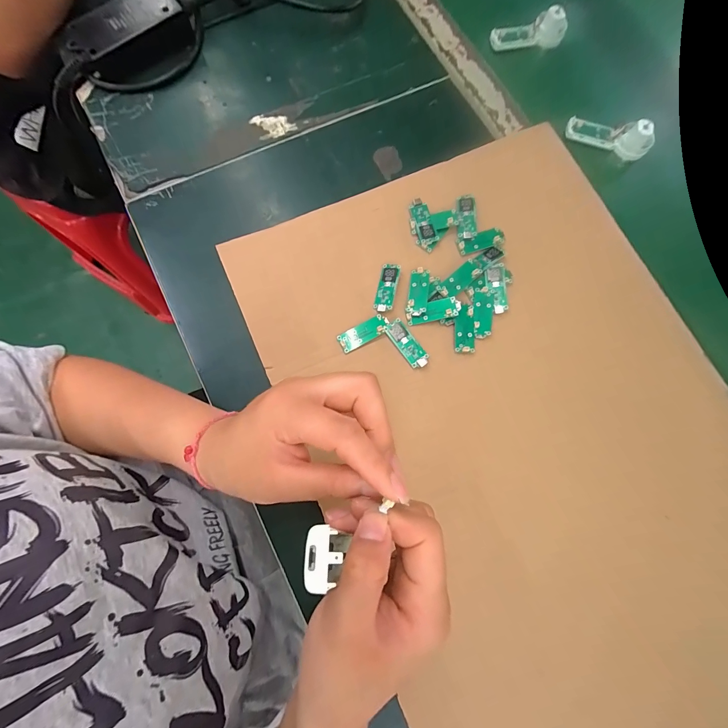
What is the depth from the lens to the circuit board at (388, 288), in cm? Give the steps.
Edges: (392, 264), (381, 313)
Actual size across the line of sight: about 4.9 cm
Size in the image = sqrt((392 - 381)^2 + (313 - 264)^2) = 50 px
Focal length: about 340 px
Distance from the camera = focal length * actual size / size in the image = 340 * 4.9 / 50 = 33.3 cm
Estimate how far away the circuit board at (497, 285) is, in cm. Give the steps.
Edges: (492, 264), (506, 311)
Actual size across the line of sight: about 4.8 cm
Size in the image = sqrt((506 - 492)^2 + (311 - 264)^2) = 49 px
Distance from the camera = focal length * actual size / size in the image = 340 * 4.8 / 49 = 33.3 cm
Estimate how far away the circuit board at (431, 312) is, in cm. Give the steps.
Edges: (408, 318), (461, 307)
Actual size across the line of sight: about 5.3 cm
Size in the image = sqrt((461 - 408)^2 + (318 - 307)^2) = 54 px
Distance from the camera = focal length * actual size / size in the image = 340 * 5.3 / 54 = 33.4 cm
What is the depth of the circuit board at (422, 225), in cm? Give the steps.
Edges: (412, 202), (431, 250)
Actual size across the line of sight: about 5.4 cm
Size in the image = sqrt((431 - 412)^2 + (250 - 202)^2) = 52 px
Distance from the camera = focal length * actual size / size in the image = 340 * 5.4 / 52 = 35.3 cm
